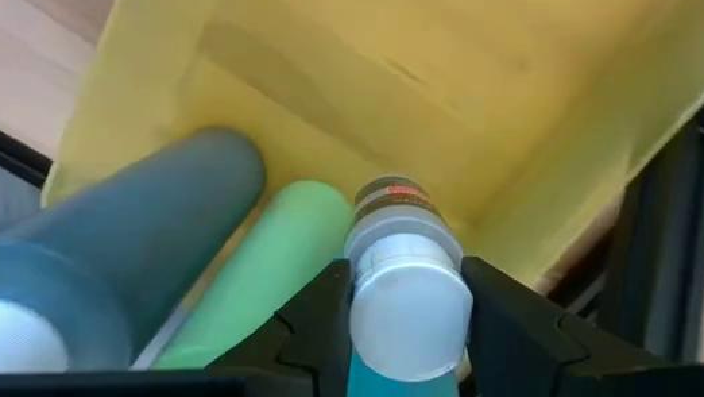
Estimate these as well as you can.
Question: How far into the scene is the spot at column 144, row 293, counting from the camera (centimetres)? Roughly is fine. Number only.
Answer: 13

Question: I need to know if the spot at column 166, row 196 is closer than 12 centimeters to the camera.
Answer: No.

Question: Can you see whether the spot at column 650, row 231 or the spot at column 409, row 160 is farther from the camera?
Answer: spot at column 409, row 160

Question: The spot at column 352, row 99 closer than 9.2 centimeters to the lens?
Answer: No.

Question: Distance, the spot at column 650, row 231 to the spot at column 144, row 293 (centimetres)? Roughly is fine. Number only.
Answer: 16

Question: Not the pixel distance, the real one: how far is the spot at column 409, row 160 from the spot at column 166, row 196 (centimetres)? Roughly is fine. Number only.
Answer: 12

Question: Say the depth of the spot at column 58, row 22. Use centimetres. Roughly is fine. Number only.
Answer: 22

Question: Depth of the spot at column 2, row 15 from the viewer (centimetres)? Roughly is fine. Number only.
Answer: 22

